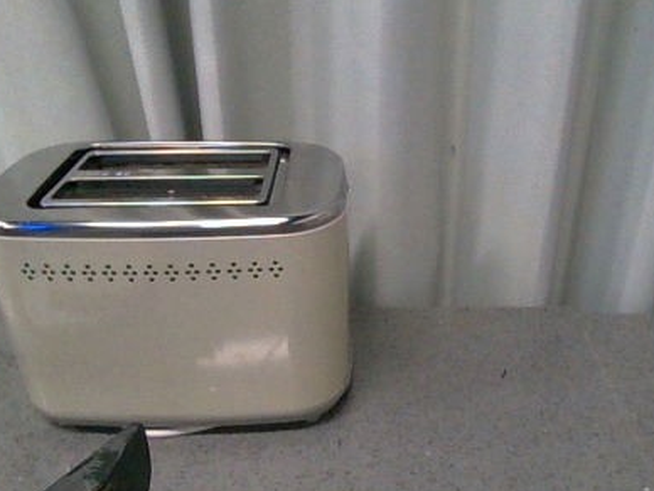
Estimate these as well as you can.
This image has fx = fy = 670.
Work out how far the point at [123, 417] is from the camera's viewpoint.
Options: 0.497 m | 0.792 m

0.497 m

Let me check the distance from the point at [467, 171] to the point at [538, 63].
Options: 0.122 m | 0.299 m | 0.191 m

0.122 m

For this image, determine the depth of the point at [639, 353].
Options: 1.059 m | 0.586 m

0.586 m

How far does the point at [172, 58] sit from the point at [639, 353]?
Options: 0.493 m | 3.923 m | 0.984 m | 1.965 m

0.493 m

